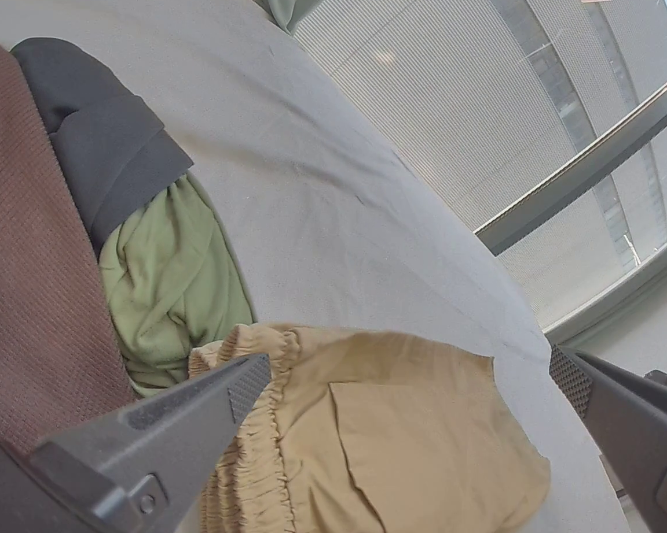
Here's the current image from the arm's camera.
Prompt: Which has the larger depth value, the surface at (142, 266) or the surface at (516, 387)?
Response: The surface at (516, 387)

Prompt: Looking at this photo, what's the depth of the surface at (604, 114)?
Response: 0.911 metres

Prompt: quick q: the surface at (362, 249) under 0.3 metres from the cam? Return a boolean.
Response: False

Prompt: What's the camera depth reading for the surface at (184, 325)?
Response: 0.164 metres

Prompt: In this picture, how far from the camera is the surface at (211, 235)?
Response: 0.203 metres

